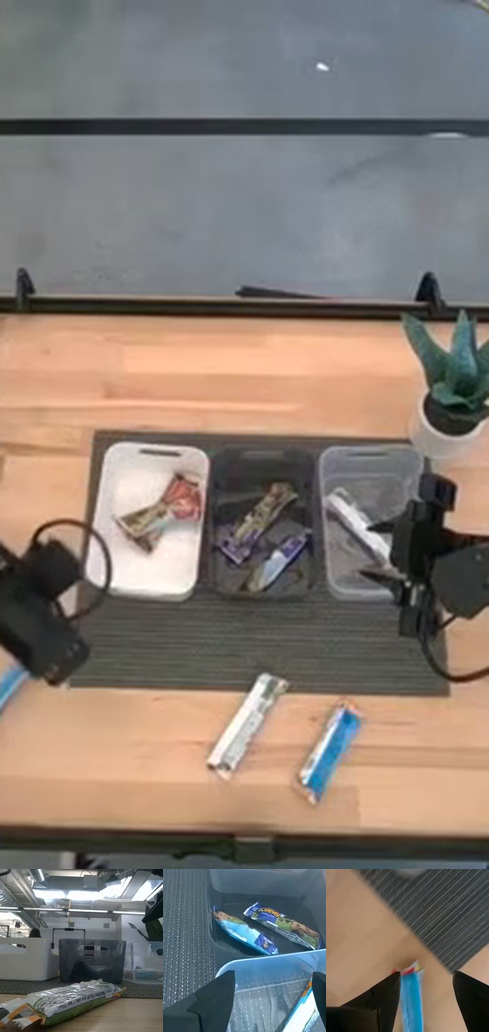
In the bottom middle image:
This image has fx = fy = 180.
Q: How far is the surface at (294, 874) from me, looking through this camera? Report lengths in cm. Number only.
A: 27.9
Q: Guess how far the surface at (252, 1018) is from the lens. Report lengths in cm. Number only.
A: 22.0
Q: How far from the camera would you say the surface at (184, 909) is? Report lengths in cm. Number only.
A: 29.3
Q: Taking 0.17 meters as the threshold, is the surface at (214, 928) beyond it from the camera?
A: yep
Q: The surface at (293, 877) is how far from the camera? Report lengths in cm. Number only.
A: 28.5
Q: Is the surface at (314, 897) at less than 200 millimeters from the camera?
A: nope
